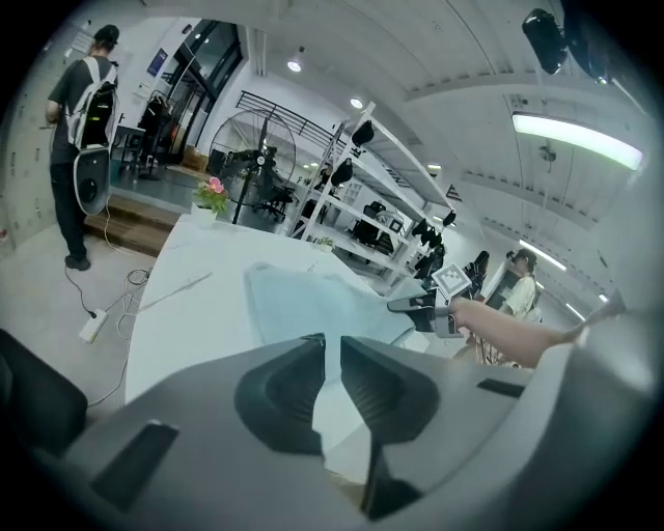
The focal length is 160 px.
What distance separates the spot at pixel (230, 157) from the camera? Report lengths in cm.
It's roughly 95.2 cm from the lens.
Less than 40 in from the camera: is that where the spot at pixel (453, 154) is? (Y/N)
N
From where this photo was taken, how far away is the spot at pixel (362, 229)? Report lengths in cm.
Maybe 306.2 cm.
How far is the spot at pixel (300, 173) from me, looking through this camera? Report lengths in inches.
I'd estimate 233.8 in.
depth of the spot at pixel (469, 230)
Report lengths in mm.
Approximately 4177 mm.
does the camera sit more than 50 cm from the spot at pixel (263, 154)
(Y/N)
Y
